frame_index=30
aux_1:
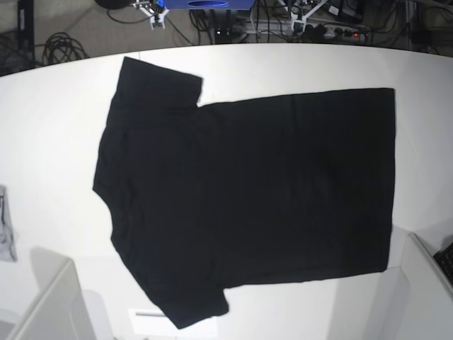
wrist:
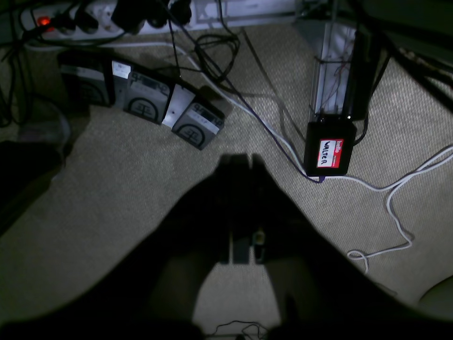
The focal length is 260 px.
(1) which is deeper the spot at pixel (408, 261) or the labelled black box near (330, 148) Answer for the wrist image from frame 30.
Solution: The spot at pixel (408, 261)
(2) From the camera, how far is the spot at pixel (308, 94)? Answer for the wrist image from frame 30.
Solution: About 59 centimetres
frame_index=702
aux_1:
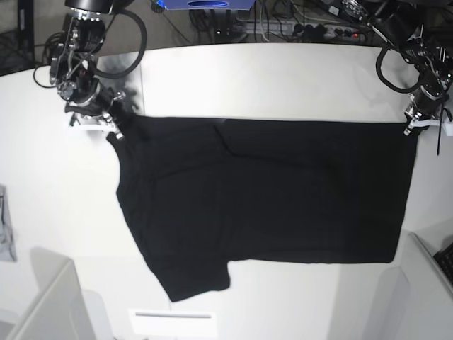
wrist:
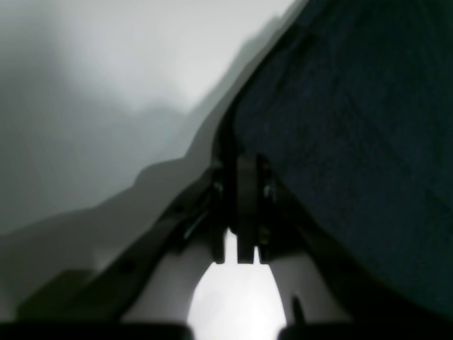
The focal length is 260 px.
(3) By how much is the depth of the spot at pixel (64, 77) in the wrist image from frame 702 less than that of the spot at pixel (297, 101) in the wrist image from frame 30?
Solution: 50 centimetres
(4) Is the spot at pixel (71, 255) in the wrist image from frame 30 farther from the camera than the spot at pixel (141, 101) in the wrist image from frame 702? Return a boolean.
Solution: True
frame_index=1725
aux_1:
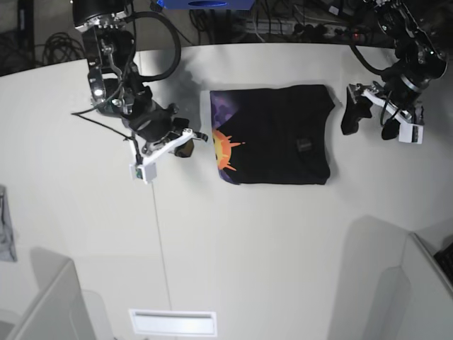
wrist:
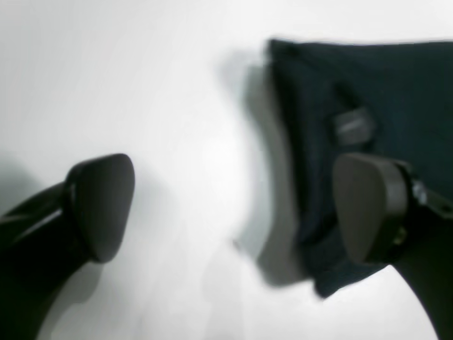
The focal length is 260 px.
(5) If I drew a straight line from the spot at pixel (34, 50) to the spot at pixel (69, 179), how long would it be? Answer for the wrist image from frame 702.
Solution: About 5 centimetres
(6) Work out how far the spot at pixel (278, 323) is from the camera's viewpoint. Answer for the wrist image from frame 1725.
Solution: About 18 centimetres
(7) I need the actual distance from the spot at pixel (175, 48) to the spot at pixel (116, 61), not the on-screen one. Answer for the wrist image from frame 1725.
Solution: About 5 centimetres
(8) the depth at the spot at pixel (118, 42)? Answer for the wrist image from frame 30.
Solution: About 55 centimetres
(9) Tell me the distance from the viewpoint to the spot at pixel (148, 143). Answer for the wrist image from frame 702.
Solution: About 11 centimetres
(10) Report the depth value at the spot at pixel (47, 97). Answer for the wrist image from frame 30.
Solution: About 63 centimetres
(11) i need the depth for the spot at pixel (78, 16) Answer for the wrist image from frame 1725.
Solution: About 22 centimetres
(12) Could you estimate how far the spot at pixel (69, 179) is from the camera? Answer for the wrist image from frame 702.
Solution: About 10 centimetres
